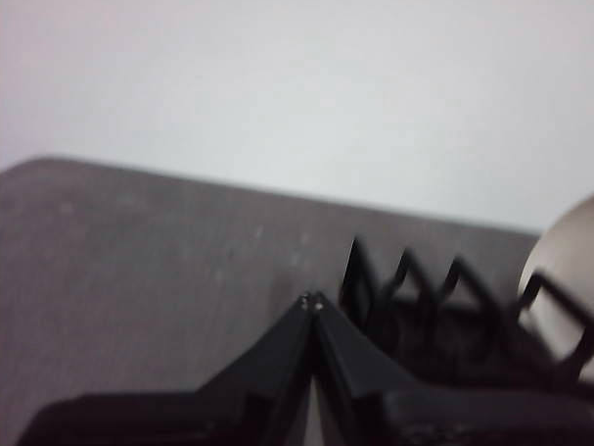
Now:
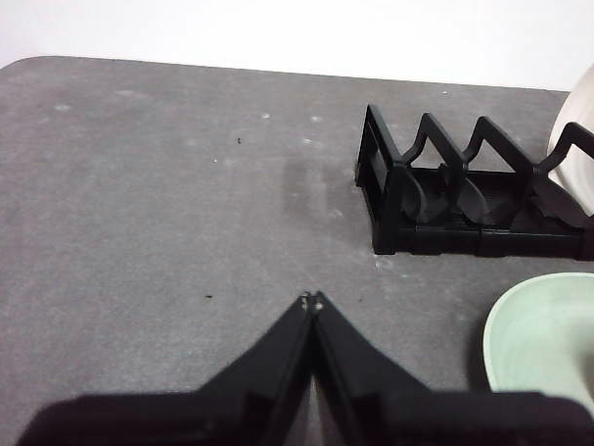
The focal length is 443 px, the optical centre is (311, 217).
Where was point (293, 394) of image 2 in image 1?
on the gripper
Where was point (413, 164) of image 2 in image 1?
[394, 295]
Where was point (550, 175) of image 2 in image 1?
[521, 316]
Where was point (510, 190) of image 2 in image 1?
[484, 327]
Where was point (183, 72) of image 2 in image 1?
[185, 183]
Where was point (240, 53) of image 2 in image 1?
[240, 171]
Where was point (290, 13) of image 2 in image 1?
[289, 143]
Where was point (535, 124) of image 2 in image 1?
[508, 262]
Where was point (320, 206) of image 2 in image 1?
hidden
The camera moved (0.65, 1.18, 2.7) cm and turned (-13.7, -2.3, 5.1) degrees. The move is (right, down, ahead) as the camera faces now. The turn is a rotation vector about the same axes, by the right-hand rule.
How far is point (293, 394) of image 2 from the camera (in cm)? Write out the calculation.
In image 1: it moves with the camera, so can't triangulate
Estimated depth ~ 9.1 cm
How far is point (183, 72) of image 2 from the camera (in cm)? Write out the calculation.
In image 1: (185, 183)
Lens distortion: small
Corrected for the turn = (185, 183) rotated by (13.7, 2.3, -5.1) degrees = (191, 85)
Shift in y = 85 - 72 = 13 px
Pixels from centre = 85 - 217 = -132 px
Depth = (focal length * move down - pixels from centre * move ahead) / shift = (443 * 1.18 - (-132) * 2.7) / 13 = (522.74 - (-356.4)) / 13 = 879.14 / 13 = 67.6 cm
